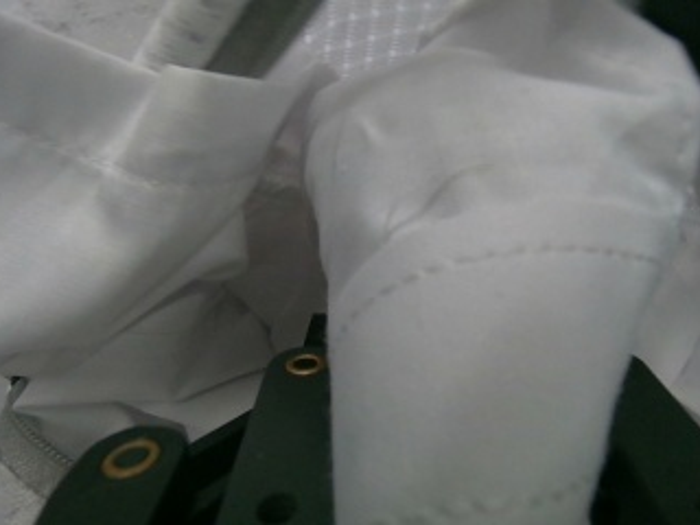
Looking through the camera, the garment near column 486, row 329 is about 0.054m away.
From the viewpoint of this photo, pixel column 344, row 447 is 0.061m away.
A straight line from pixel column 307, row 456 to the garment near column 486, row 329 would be 0.030m long.
